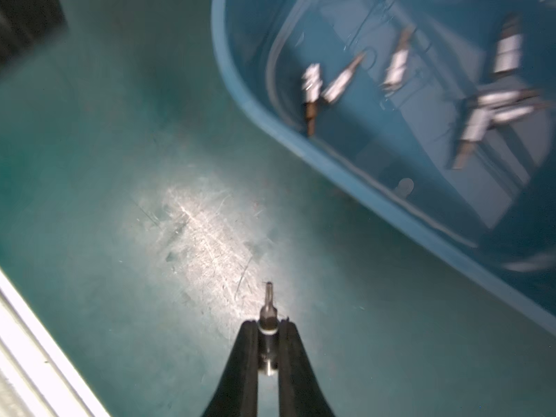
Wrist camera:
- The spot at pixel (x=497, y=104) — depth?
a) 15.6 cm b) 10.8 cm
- a)
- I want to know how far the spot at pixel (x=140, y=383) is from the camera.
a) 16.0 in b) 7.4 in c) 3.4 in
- b)
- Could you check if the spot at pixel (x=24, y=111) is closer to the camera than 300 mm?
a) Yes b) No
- a)
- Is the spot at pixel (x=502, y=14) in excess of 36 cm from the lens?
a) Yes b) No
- b)
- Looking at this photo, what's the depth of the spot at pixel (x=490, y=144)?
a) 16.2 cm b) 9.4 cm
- a)
